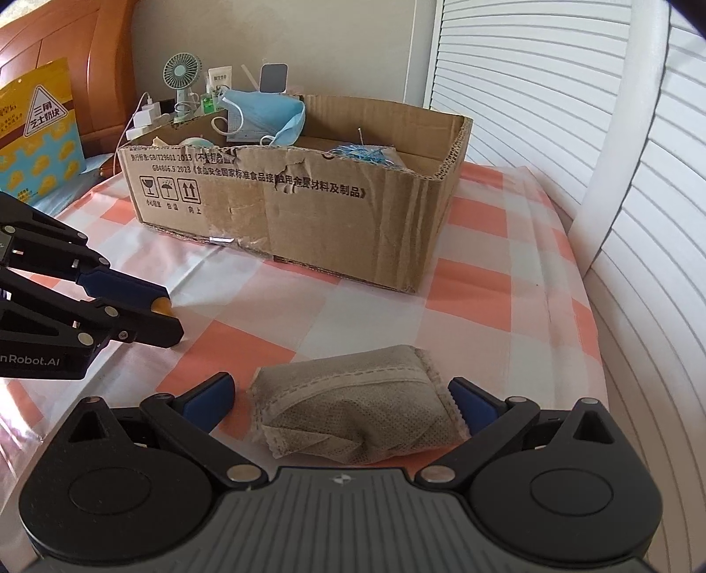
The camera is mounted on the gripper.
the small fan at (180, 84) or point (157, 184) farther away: The small fan at (180, 84)
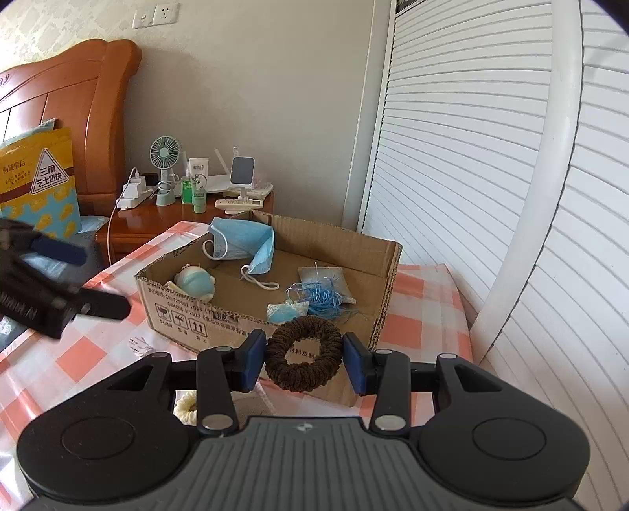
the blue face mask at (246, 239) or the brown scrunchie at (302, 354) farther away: The blue face mask
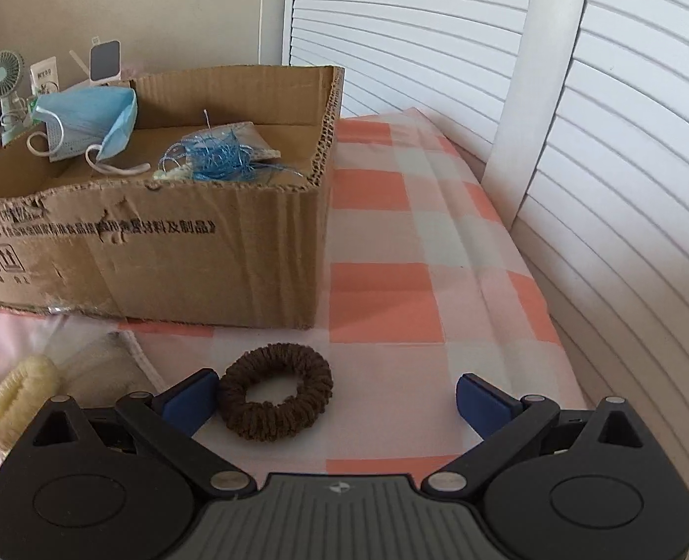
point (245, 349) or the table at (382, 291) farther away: The table at (382, 291)
